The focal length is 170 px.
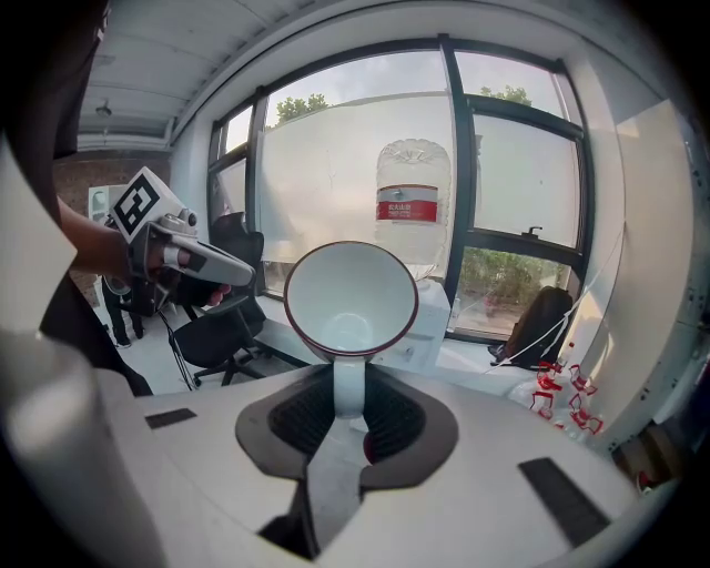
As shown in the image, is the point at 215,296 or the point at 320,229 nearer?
the point at 215,296

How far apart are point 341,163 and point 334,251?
1.265 metres

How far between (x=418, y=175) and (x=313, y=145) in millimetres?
1156

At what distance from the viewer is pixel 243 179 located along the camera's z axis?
1.463 meters

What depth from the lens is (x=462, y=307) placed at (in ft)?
3.331

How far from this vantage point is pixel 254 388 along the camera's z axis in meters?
0.063

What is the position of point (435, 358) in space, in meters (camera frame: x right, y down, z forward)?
(0.272, 0.257, 0.501)

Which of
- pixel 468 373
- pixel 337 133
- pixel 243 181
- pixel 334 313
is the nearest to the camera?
pixel 334 313

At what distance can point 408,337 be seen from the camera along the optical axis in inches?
20.76

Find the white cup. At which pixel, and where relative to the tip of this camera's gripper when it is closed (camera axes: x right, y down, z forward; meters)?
(351, 296), offset (0.005, -0.044, 0.003)

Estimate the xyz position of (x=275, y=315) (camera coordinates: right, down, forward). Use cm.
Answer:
(-64.7, 27.3, 128.7)

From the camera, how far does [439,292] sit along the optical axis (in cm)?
55.6

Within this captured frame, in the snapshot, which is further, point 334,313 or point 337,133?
point 337,133

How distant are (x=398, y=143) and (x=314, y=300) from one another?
0.569 metres

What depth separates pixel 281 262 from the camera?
1522 mm

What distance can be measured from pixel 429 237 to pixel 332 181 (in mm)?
981

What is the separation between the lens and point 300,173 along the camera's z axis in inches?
47.12

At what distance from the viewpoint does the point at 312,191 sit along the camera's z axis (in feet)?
3.929
